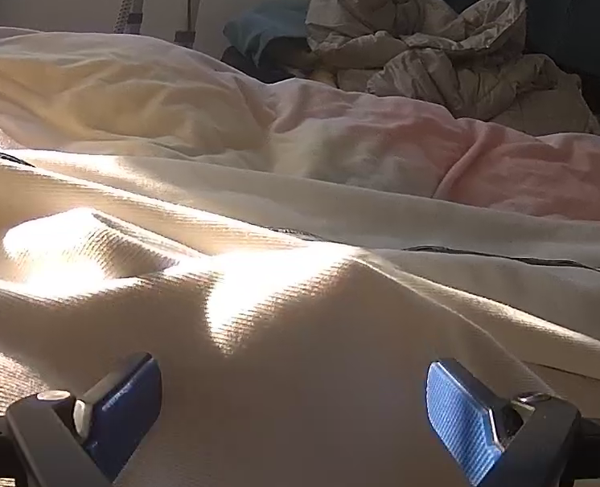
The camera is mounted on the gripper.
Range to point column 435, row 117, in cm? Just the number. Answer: 55.7
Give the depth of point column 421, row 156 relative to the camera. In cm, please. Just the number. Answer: 49.8
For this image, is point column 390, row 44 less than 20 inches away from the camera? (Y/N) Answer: N
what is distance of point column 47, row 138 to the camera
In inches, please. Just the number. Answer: 14.3
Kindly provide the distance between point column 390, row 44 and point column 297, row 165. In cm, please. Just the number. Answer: 87.7
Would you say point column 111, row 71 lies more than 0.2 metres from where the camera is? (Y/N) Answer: Y
